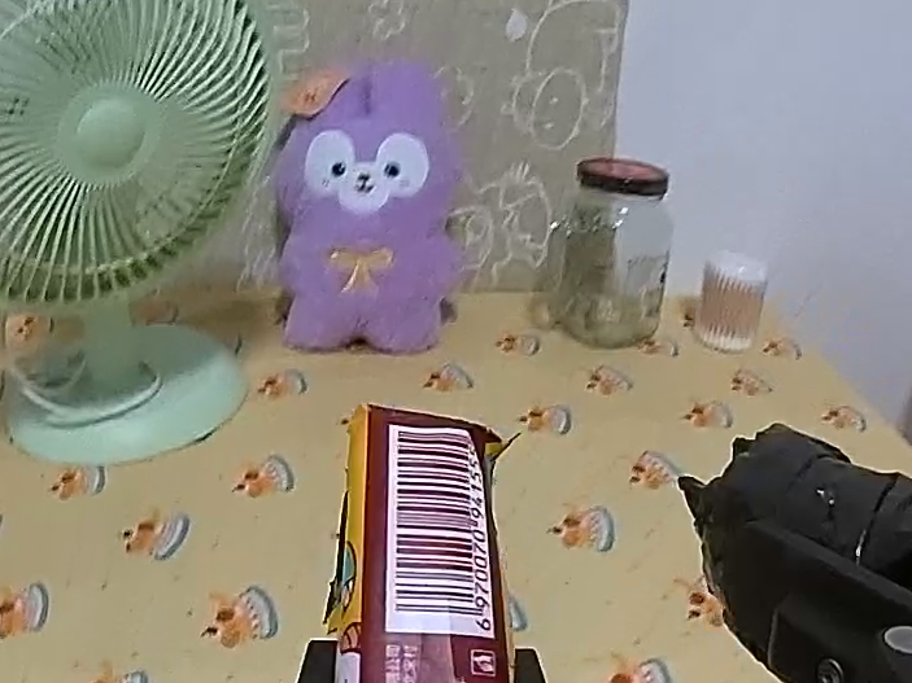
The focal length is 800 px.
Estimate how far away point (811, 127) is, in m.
0.641
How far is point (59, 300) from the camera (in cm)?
38.9
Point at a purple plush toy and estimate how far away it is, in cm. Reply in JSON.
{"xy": [371, 160], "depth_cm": 55.4}
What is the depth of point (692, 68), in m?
0.606
